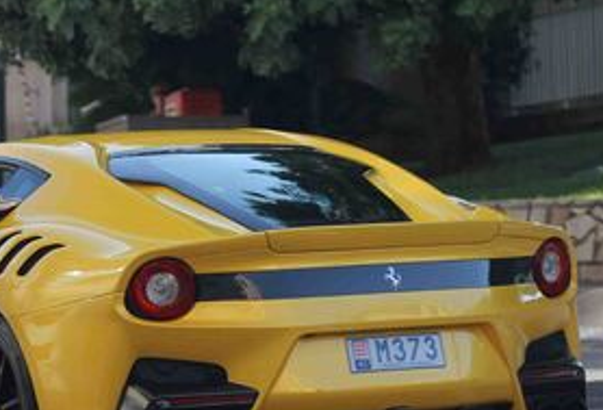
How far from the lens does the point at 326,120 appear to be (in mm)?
26621

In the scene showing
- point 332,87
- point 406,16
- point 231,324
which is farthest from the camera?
point 332,87

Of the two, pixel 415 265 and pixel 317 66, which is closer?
pixel 415 265

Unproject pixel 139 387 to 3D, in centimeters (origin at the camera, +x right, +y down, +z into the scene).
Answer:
(-49, 55, 728)

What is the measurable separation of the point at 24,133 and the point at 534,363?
29921 millimetres

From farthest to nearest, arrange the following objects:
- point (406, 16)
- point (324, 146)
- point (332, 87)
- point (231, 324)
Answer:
point (332, 87)
point (406, 16)
point (324, 146)
point (231, 324)

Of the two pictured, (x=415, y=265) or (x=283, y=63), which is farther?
(x=283, y=63)

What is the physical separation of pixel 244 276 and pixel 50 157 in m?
1.29

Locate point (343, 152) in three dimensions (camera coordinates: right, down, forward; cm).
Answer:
(15, -19, 878)

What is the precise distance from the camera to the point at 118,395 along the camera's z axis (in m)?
7.29

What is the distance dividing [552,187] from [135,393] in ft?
47.8

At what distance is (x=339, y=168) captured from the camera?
850 centimetres

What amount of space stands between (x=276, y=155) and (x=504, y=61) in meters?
20.4

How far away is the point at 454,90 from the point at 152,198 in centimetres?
1719

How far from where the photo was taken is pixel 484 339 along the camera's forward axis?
25.2 ft

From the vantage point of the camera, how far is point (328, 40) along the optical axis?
2524 centimetres

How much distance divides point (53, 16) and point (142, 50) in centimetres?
133

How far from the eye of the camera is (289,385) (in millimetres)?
7310

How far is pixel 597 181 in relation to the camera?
21.5 m

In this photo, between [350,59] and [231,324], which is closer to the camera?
[231,324]

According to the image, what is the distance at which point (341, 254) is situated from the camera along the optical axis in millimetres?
7526

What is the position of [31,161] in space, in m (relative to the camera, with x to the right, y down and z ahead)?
(-0.94, -0.15, 8.43)

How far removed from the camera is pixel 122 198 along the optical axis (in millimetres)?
7829
